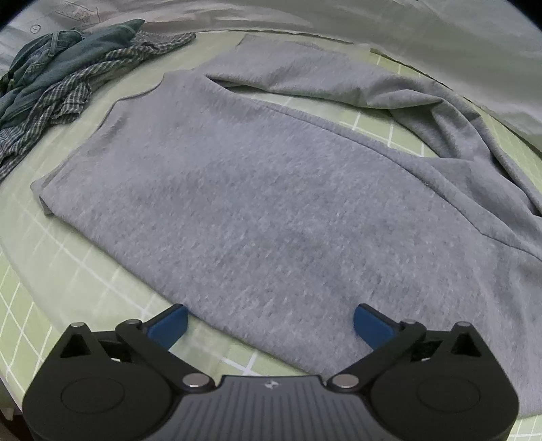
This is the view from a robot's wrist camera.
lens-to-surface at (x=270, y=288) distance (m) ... 0.16
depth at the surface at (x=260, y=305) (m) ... 0.15
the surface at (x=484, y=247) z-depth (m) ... 0.17
